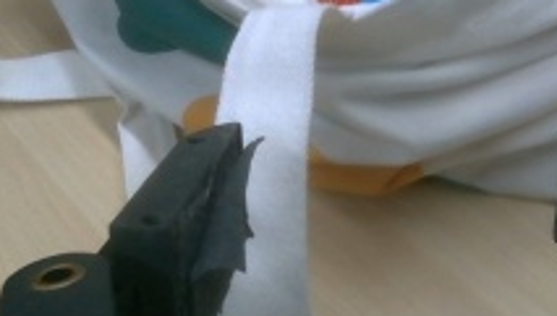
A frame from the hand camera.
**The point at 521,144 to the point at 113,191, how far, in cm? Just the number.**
16.5

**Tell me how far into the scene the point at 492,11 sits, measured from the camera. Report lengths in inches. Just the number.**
6.1

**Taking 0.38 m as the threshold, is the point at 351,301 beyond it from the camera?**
No.

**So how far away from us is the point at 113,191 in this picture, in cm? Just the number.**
24.9

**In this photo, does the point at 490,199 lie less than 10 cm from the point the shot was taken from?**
No.

